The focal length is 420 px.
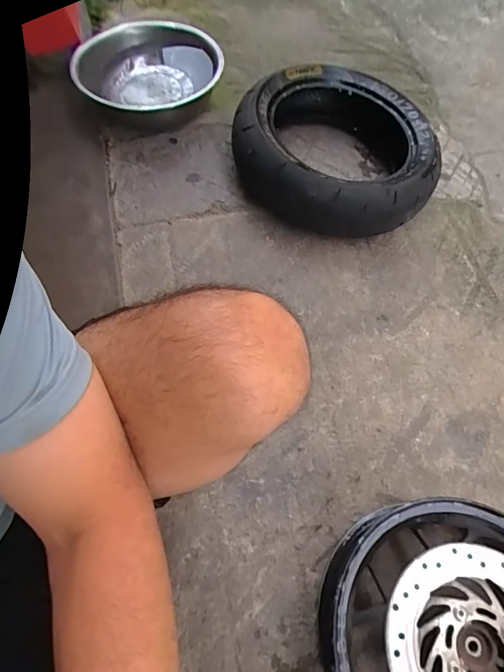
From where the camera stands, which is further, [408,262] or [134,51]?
[134,51]

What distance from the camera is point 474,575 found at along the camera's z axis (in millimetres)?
509

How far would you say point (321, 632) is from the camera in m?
0.596

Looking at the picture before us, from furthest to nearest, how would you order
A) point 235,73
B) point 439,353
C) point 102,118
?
point 235,73 > point 102,118 > point 439,353

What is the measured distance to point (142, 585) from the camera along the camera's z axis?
251 millimetres

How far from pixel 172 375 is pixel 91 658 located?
0.541 ft

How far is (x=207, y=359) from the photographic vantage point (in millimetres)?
253

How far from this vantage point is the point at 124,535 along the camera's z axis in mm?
257

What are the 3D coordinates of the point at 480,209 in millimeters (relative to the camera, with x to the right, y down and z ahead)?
(603, -334, 1099)

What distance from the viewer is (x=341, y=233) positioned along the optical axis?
3.025ft

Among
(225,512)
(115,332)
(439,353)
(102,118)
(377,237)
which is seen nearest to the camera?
(115,332)

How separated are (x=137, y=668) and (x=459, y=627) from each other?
1.386 ft

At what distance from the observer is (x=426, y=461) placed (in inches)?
28.12

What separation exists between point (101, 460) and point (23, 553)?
216 millimetres

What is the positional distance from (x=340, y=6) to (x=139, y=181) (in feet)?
3.444

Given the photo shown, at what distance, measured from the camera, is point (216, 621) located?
0.595 metres

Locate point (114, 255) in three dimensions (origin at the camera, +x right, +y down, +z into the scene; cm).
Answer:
(-28.7, -16.7, 86.8)

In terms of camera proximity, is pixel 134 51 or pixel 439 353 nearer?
pixel 439 353

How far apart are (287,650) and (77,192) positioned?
100.6 centimetres

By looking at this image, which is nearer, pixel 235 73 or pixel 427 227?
pixel 427 227

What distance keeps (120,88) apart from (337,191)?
2.242 ft

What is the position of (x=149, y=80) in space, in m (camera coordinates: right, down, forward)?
(-0.274, -0.684, 1.118)

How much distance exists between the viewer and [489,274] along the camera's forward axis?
970 mm
